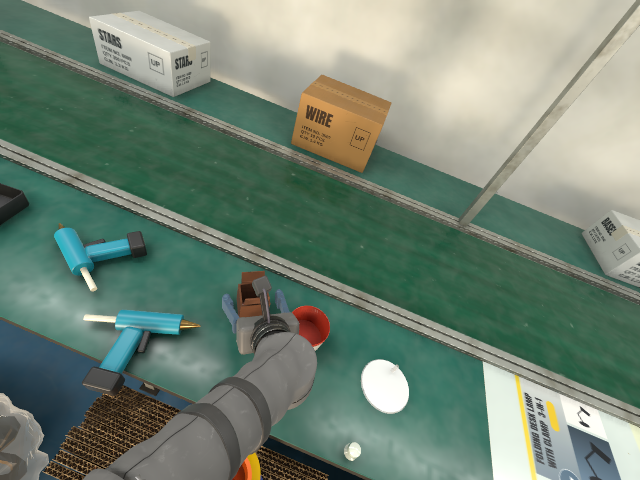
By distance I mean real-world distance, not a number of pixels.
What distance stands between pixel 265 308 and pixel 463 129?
1.30 m

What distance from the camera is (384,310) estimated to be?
0.76 m

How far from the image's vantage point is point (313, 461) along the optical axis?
115.5 cm

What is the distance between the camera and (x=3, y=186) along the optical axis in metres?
0.69

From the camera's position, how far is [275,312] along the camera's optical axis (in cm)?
69.2

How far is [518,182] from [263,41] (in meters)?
1.35

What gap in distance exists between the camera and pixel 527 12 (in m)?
1.07

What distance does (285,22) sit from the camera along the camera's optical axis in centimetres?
131.1

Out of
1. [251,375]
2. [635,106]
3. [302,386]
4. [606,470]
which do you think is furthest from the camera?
[635,106]

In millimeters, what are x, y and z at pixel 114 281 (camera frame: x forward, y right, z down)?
(644, -431, 87)

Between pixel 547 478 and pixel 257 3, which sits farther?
pixel 257 3

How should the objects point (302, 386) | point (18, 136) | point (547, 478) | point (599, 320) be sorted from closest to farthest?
1. point (302, 386)
2. point (547, 478)
3. point (18, 136)
4. point (599, 320)

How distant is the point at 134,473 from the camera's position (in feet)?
0.69

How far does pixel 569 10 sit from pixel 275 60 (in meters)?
1.12

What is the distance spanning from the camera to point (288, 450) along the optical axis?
1.16 meters

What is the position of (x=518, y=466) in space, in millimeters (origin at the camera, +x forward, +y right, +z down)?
(605, 392, 447)

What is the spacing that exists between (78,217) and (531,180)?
5.679 ft

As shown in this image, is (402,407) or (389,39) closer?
(402,407)

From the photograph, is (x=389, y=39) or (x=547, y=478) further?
(x=389, y=39)

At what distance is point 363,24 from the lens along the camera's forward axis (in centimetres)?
123.5

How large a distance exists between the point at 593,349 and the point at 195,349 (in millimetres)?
1061

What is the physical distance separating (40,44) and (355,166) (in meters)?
1.32

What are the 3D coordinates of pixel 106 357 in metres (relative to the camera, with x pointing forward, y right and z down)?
(0.524, -0.365, 0.201)
